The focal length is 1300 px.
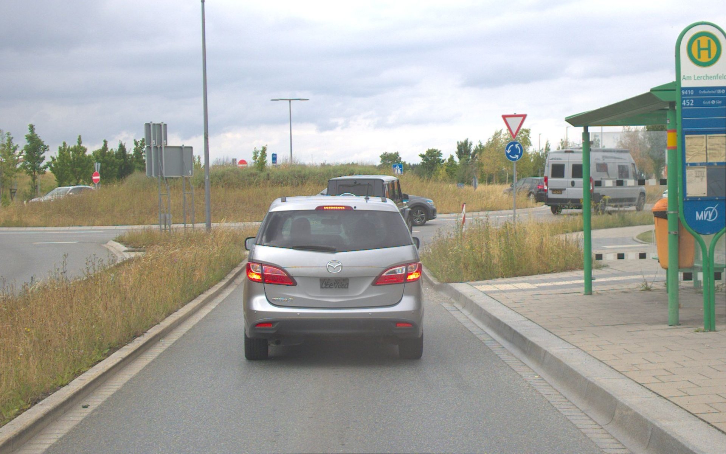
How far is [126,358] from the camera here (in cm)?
1206

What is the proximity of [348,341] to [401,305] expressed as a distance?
2.18 ft

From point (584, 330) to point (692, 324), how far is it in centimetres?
115

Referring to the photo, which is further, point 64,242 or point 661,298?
point 64,242

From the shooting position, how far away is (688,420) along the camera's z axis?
8.15 m

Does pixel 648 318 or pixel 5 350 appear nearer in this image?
pixel 5 350

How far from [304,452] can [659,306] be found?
339 inches

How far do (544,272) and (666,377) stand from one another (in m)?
13.1

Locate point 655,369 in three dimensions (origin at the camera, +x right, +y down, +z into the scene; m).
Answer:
(2.37, 1.17, 10.40)

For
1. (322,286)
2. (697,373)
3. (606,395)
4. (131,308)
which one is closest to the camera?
(606,395)

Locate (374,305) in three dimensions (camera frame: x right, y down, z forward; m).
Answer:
(0.13, 0.76, 11.81)

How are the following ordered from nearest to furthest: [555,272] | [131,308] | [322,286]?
[322,286] → [131,308] → [555,272]

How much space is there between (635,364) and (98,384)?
14.3 feet

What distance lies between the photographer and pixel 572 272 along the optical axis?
22.6 meters

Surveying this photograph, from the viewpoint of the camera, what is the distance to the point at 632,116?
15041mm

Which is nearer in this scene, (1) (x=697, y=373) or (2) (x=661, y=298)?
(1) (x=697, y=373)

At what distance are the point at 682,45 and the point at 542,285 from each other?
27.9 ft

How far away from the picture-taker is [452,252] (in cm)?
2564

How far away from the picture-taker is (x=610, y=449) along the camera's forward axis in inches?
323

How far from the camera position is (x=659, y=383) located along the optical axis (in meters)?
9.67

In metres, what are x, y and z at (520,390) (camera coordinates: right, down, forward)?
(1.35, 1.40, 10.90)

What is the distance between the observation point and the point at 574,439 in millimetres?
8421

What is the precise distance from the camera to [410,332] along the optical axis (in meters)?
11.6
